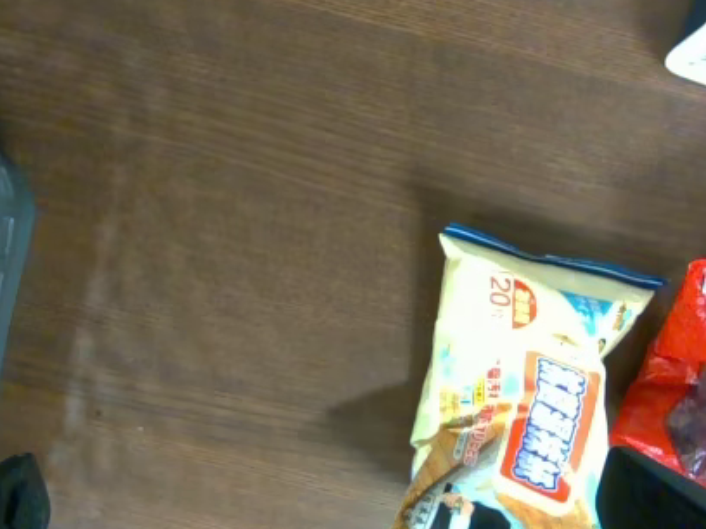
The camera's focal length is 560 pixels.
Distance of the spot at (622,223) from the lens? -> 35.8 cm
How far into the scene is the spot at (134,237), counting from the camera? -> 34.7 cm
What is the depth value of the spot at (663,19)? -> 35.4 cm
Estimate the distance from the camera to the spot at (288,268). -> 35.1 cm
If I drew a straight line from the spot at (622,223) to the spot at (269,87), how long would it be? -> 23.5 cm
